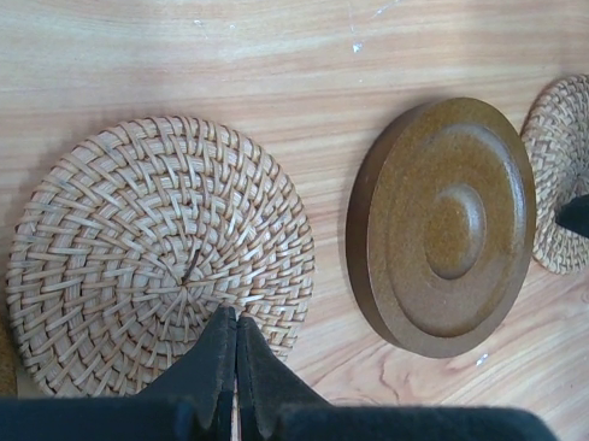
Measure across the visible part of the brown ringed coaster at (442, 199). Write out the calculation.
True size ≈ 10.5 cm
Edge pixels: (423, 354), (457, 98)
Size in the image = √((457 - 423)² + (354 - 98)²) = 258 px
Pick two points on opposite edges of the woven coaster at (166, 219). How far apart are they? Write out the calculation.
True size ≈ 9.3 cm
Edge pixels: (8, 288), (305, 214)
Size in the image = √((305 - 8)² + (288 - 214)²) = 306 px
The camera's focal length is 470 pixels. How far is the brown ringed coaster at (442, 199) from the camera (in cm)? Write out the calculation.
Depth = focal length · true size / size in the image = 470 · 10.5 / 258 = 19.1 cm
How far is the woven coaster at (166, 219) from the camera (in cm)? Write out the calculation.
Depth = focal length · true size / size in the image = 470 · 9.3 / 306 = 14.3 cm
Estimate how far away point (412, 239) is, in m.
0.187
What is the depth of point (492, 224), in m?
0.212
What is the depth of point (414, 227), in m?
0.187
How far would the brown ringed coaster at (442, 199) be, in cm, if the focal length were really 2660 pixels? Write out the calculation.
Depth = focal length · true size / size in the image = 2660 · 10.5 / 258 = 108.3 cm
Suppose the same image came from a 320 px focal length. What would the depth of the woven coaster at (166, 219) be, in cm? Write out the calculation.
Depth = focal length · true size / size in the image = 320 · 9.3 / 306 = 9.7 cm
